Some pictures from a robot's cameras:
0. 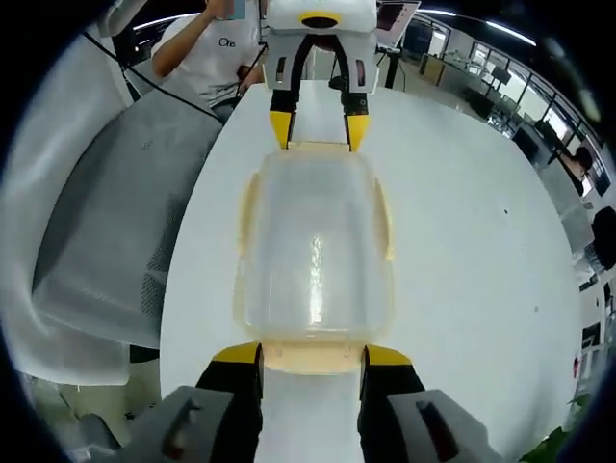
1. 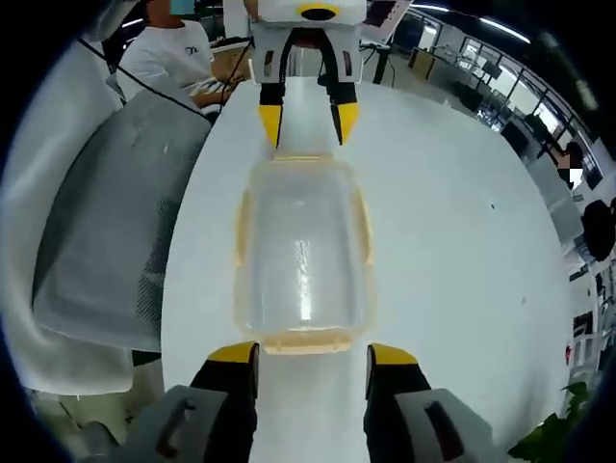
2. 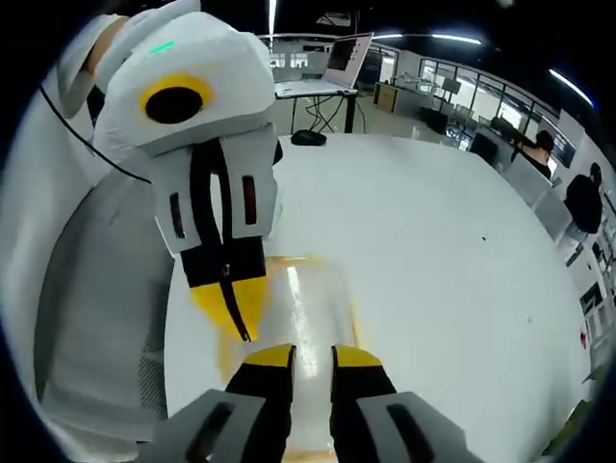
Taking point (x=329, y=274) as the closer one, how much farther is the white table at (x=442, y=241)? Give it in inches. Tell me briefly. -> The gap is 1.7 inches.
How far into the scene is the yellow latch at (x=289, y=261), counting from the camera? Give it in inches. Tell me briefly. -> I'd estimate 10.9 inches.
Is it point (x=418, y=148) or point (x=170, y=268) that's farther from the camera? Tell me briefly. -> I think point (x=418, y=148).
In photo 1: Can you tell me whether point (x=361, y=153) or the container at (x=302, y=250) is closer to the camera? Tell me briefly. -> The container at (x=302, y=250), it seems.
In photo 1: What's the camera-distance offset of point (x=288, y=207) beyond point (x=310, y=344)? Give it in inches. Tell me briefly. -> It's 5.2 inches farther away.
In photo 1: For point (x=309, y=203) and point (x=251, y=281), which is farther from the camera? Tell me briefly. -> Point (x=309, y=203) is deeper.
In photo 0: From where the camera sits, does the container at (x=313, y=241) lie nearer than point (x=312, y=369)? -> no
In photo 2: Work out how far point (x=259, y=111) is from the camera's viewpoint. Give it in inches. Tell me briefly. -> Roughly 3.0 inches.
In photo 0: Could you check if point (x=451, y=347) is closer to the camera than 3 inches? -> no
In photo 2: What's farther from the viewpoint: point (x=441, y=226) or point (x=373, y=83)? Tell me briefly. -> It would be point (x=373, y=83).
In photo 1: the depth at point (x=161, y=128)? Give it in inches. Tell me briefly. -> It's 9.1 inches away.
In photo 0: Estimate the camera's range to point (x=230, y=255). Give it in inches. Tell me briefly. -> Around 8.8 inches.
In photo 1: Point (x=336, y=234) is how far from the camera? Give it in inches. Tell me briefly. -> It's about 9.8 inches away.
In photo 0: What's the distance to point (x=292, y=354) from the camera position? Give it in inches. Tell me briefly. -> Around 4.3 inches.
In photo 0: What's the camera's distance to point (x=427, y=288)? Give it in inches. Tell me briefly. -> Its depth is about 8.2 inches.
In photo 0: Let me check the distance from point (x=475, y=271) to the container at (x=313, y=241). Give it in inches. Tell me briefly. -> That's roughly 9.4 inches.
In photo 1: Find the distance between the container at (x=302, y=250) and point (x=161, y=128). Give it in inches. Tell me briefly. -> Roughly 12.5 inches.
